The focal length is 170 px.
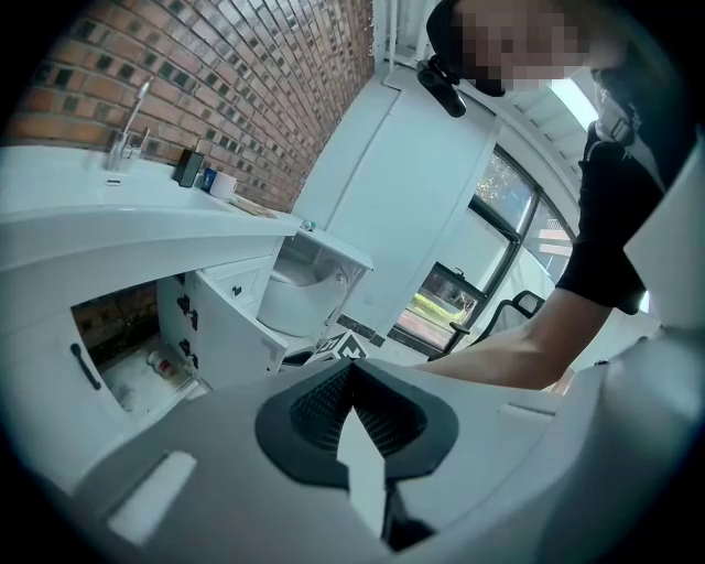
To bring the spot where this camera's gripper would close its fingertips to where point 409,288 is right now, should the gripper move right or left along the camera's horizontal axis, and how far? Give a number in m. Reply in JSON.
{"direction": "right", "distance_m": 0.535}

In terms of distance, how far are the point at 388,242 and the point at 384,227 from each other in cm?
13.9

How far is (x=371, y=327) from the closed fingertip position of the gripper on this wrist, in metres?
1.632

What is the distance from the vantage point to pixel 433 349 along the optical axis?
77.76 inches

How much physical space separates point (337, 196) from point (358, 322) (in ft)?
4.009

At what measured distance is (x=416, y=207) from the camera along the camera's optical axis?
4.351 ft

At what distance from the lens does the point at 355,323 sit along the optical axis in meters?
1.677

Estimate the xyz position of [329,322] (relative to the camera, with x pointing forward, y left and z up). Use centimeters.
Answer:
(125.4, 16.7, -32.0)

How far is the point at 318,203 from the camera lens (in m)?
1.416

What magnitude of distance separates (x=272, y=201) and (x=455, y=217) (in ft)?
5.046

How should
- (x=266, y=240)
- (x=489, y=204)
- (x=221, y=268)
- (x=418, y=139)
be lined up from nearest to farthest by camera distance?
(x=221, y=268) → (x=266, y=240) → (x=418, y=139) → (x=489, y=204)

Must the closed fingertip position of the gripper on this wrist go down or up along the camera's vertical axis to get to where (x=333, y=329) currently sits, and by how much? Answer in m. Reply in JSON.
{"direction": "down", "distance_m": 0.424}

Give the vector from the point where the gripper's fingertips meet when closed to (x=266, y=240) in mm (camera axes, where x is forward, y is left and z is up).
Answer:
(403, 293, 187)

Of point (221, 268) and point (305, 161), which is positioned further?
point (305, 161)

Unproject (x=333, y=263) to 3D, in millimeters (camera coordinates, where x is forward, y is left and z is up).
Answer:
(1208, 134, 124)

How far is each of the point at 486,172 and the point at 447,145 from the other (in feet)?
2.382

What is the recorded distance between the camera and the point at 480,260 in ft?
5.422

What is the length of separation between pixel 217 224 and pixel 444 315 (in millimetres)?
2297

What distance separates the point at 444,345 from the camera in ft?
6.744

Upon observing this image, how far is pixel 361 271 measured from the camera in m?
1.077

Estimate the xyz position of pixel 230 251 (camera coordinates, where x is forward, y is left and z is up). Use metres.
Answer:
(0.377, 0.315, 0.076)

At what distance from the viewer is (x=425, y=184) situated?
1.263m

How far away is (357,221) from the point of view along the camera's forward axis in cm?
141.7

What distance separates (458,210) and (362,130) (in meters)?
1.129

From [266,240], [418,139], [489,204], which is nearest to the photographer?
[266,240]

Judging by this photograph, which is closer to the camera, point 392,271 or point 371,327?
point 392,271
